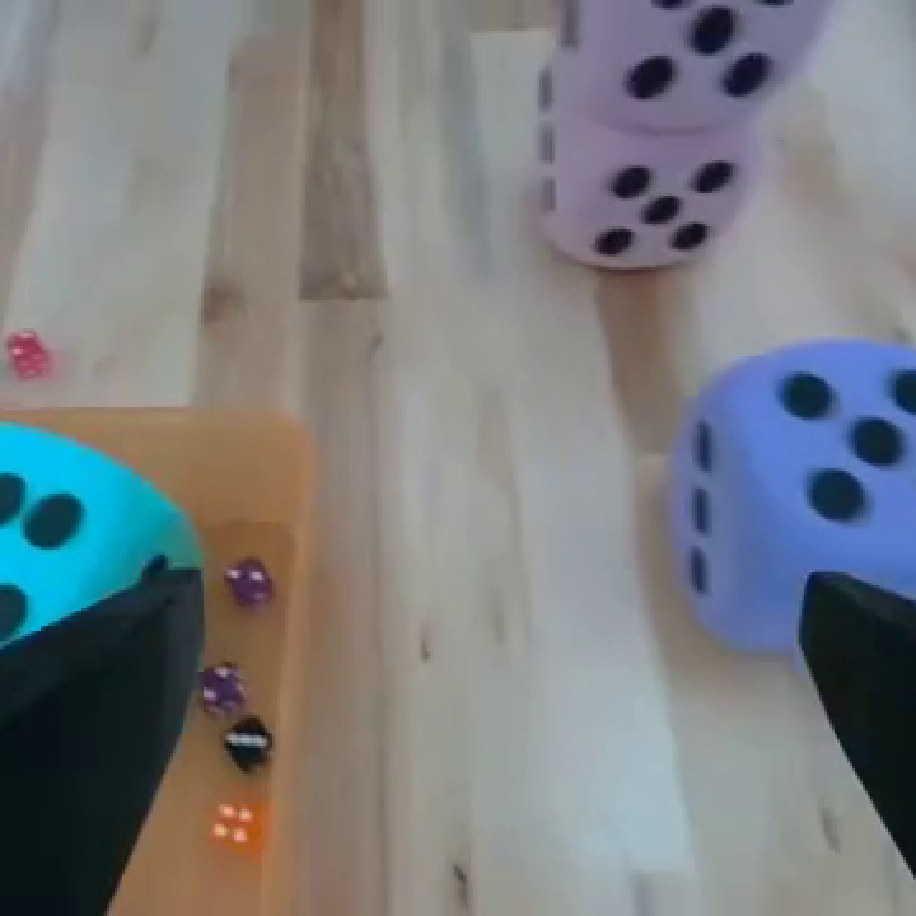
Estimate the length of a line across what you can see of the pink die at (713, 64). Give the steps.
True size ≈ 7.5 cm
Endpoints: (578, 64), (802, 64)
Apparent size = 802 - 578 = 224 px
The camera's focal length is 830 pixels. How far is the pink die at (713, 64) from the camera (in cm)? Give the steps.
Depth = focal length * true size / apparent size = 830 * 7.5 / 224 = 27.8 cm
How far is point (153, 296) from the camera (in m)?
0.37
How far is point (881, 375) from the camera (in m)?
0.25
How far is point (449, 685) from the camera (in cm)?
28.8
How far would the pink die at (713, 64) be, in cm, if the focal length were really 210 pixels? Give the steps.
Depth = focal length * true size / apparent size = 210 * 7.5 / 224 = 7.0 cm
